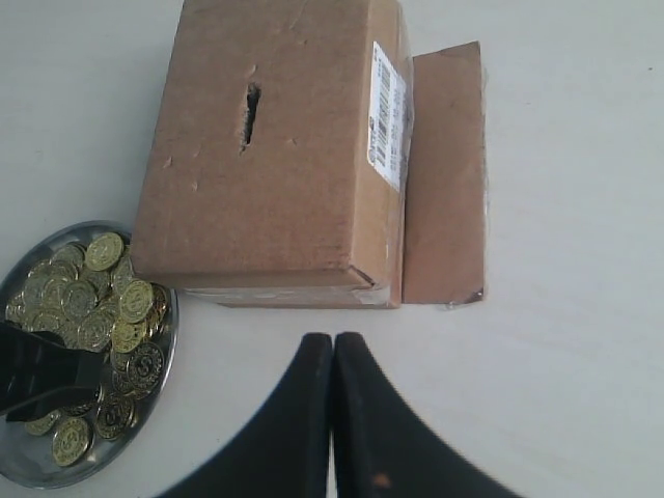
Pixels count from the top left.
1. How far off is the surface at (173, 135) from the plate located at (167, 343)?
15.7 cm.
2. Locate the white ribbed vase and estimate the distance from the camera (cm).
This photo doesn't show any white ribbed vase.
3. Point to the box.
(271, 156)
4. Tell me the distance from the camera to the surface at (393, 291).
30.3 cm.
